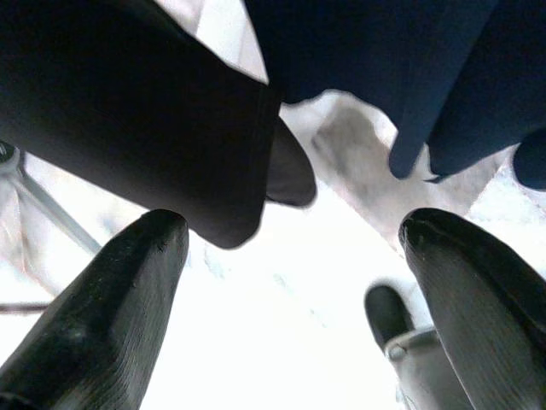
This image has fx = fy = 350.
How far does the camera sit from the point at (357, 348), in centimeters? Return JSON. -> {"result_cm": 59.2}
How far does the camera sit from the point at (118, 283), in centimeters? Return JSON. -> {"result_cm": 6.3}
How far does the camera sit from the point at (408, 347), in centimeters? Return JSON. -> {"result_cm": 29.1}
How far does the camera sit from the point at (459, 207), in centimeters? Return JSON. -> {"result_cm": 58.7}
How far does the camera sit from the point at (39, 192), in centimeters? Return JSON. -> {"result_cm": 49.4}
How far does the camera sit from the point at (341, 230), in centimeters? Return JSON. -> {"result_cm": 62.3}
